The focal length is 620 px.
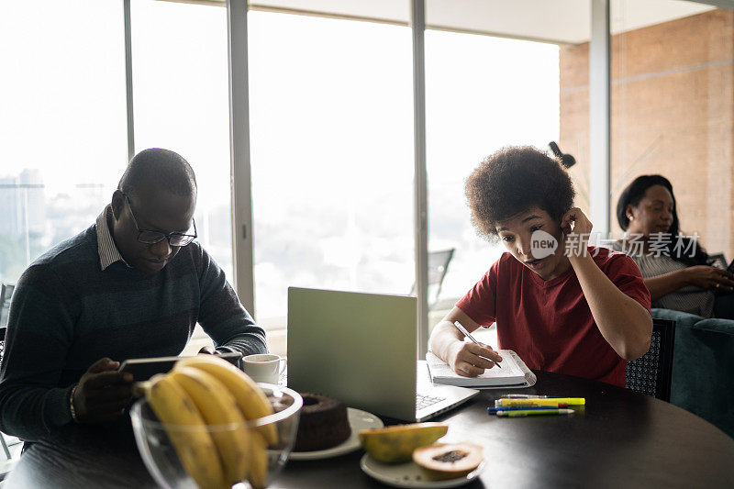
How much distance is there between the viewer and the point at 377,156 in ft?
12.3

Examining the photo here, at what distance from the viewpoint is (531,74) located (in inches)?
166

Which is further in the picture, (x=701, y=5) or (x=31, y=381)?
(x=701, y=5)

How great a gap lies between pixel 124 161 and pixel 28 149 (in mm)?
403

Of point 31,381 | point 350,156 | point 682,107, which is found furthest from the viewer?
point 682,107

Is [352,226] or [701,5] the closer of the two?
[352,226]

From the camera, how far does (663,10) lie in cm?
464

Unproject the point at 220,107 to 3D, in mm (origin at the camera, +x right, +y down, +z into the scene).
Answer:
(-749, -700, 3193)

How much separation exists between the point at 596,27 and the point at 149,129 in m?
3.30

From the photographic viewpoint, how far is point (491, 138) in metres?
4.06

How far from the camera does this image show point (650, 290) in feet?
10.3

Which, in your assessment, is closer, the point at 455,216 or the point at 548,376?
the point at 548,376

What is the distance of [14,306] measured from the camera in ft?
5.01

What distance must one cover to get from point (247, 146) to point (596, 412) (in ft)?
7.73

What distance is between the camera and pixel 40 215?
2.85m

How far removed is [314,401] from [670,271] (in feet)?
9.18

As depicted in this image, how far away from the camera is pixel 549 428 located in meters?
1.24

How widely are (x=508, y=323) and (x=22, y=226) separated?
219 centimetres

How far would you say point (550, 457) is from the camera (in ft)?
3.59

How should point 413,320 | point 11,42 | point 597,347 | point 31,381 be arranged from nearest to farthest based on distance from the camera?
1. point 413,320
2. point 31,381
3. point 597,347
4. point 11,42

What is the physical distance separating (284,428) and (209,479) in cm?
12

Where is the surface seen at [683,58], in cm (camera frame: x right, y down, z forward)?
(237, -140, 468)

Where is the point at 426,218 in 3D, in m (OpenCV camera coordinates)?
(0.36, -0.16, 3.84)
